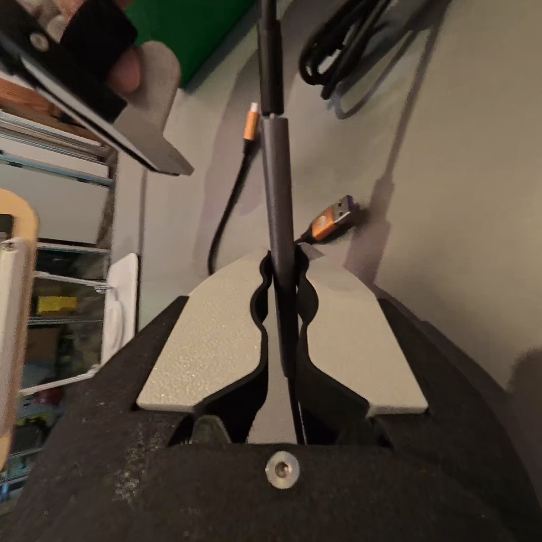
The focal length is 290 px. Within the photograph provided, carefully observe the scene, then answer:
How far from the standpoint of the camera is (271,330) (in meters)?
0.204

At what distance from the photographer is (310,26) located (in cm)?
20.1

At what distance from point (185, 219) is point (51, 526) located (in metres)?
0.307

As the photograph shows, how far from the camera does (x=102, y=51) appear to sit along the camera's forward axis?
0.147 metres

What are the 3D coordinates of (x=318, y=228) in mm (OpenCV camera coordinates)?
(29, -25, 167)

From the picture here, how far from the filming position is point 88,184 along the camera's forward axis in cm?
387.0

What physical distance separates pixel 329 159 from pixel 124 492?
178 mm

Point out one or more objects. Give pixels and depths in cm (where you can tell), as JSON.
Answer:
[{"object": "black cable plug", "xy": [270, 74]}, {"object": "grey hub", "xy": [277, 193], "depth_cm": 9.8}, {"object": "green bin", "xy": [204, 0], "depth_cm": 25.7}, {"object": "bundled black cable", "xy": [344, 44]}]

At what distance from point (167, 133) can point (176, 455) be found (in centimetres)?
43.5

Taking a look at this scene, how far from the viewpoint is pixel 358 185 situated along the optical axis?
16.0cm

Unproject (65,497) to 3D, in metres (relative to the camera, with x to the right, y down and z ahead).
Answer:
(-0.034, 0.038, 0.051)

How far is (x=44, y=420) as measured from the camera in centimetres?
503.6

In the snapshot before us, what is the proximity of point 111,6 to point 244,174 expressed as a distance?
12.8 cm

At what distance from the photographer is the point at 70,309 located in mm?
5184

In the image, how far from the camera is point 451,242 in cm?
12.1
